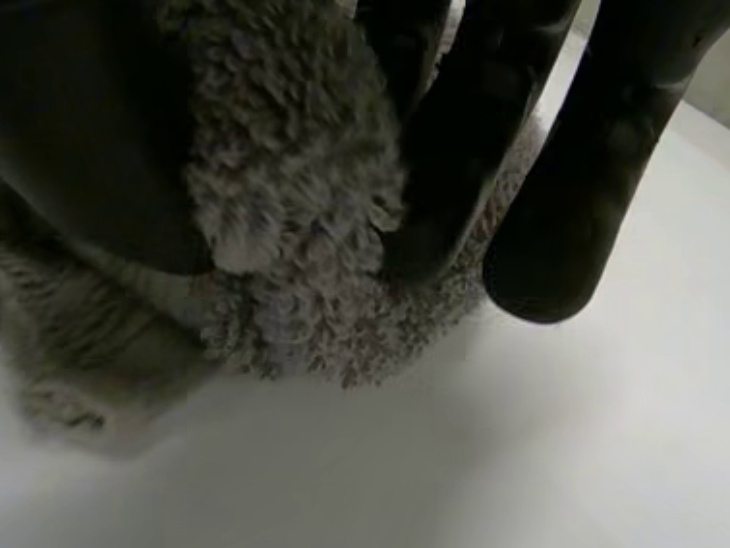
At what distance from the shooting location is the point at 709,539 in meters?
0.277

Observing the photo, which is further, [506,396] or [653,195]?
[653,195]

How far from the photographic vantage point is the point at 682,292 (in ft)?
1.278

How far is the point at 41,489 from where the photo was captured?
0.199m

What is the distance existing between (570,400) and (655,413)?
40 mm

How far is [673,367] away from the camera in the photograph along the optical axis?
34.3 centimetres

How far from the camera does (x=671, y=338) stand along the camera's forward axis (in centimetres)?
35.7

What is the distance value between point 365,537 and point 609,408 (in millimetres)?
130

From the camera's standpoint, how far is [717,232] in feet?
1.486

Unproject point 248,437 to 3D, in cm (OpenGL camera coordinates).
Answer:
(-3.7, -5.1, -23.5)

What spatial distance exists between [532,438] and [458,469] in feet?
0.124

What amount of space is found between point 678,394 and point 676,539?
0.077 metres

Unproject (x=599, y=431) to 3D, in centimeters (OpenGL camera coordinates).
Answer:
(9.0, -6.1, -29.7)

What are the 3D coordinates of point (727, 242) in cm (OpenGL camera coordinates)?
(20.5, 1.7, -44.9)

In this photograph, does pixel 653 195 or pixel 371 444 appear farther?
pixel 653 195

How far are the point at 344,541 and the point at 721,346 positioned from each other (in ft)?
0.750

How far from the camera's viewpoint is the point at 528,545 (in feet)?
0.807

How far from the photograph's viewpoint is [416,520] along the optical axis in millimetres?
237

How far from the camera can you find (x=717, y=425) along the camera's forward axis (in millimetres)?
324

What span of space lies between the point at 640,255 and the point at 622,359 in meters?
0.088
